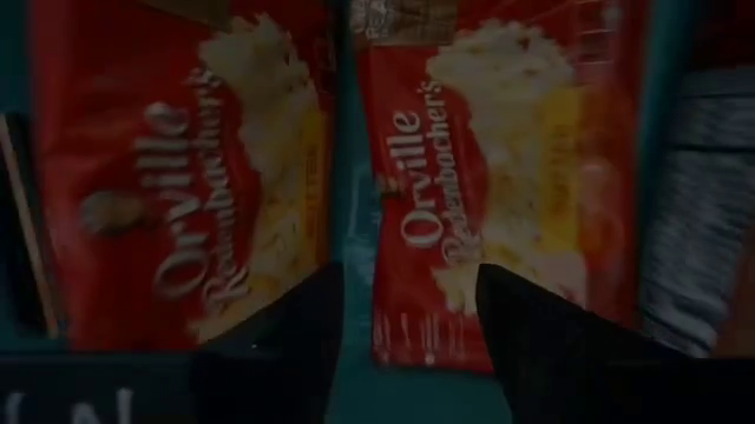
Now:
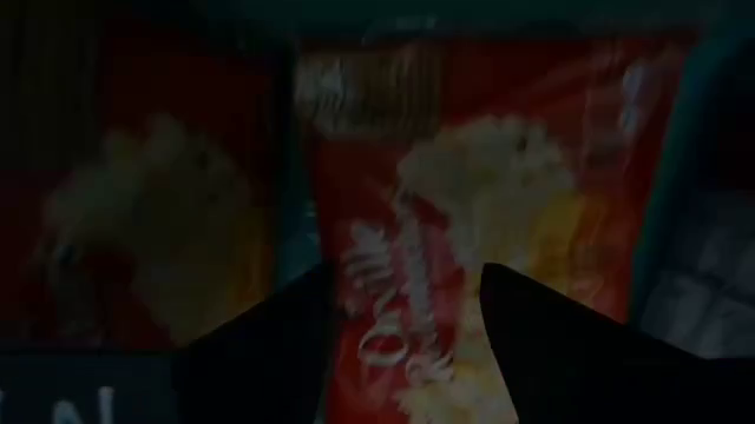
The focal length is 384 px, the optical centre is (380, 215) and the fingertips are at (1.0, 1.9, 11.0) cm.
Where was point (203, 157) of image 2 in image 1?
[287, 56]
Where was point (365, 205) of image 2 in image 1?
[403, 100]
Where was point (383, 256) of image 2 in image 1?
[420, 144]
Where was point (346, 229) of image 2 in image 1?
[389, 119]
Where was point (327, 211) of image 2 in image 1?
[373, 105]
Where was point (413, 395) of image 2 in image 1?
[449, 274]
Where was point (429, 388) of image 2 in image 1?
[463, 267]
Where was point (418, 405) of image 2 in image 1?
[453, 284]
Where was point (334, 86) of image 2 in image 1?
[379, 8]
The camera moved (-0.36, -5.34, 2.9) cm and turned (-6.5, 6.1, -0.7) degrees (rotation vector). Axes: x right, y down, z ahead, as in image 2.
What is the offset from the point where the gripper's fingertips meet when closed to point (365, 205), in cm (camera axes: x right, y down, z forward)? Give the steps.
In image 1: (403, 100)
Lens distortion: small
Without the rotation = (403, 100) rotated by (6.5, -6.1, 0.7) degrees = (364, 51)
Shift in y = 51 − 205 = -154 px
Pixels from centre = 51 − 215 = -164 px
Depth = (focal length × move down − pixels from centre × move ahead) ÷ shift = (384 × (-5.34) − (-164) × 2.9) ÷ (-154) = (-2050.56 − (-475.6)) ÷ (-154) = -1574.96 ÷ (-154) = 10.2 cm
Right of the camera = (x − centre x) × depth ÷ focal length = (365 − 380) × 10.2 ÷ 384 = -0.4 cm
Down from the camera = (y − centre y) × depth ÷ focal length = (205 − 215) × 10.2 ÷ 384 = -0.3 cm
Offset = (right, down, depth) − fingertips = (-0.4, -0.3, 10.2) − (1.0, 1.9, 11.0) = (-1.4, -2.2, -0.8) cm
Between the fingers? no
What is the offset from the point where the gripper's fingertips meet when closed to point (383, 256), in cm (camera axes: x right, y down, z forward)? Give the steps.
In image 1: (420, 144)
Lens distortion: small
Without the rotation = (420, 144) rotated by (6.5, -6.1, 0.7) degrees = (381, 99)
Shift in y = 99 − 256 = -157 px
Pixels from centre = 99 − 215 = -116 px
Depth = (focal length × move down − pixels from centre × move ahead) ÷ shift = (384 × (-5.34) − (-116) × 2.9) ÷ (-157) = (-2050.56 − (-336.4)) ÷ (-157) = -1714.16 ÷ (-157) = 10.9 cm
Right of the camera = (x − centre x) × depth ÷ focal length = (383 − 380) × 10.9 ÷ 384 = 0.1 cm
Down from the camera = (y − centre y) × depth ÷ focal length = (256 − 215) × 10.9 ÷ 384 = 1.2 cm
Offset = (right, down, depth) − fingertips = (0.1, 1.2, 10.9) − (1.0, 1.9, 11.0) = (-0.9, -0.7, -0.1) cm
Between the fingers? yes
